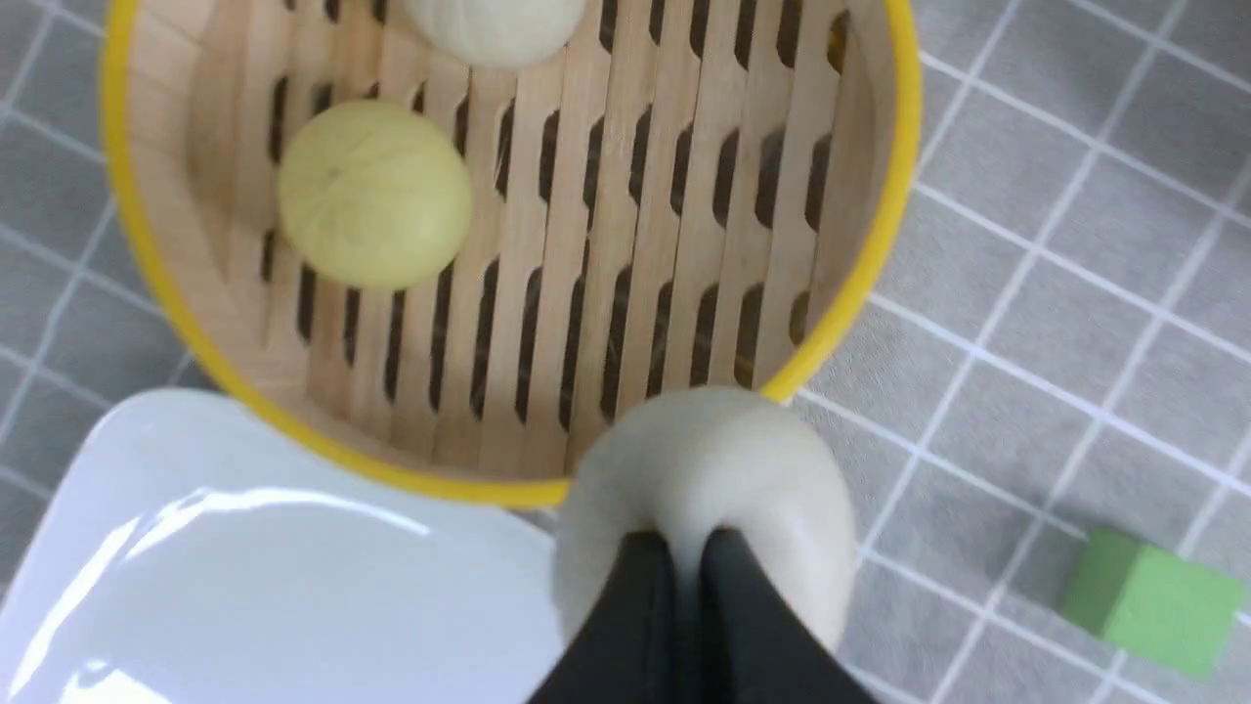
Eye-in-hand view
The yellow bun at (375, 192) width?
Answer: 5 cm
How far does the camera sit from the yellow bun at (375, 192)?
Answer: 24 cm
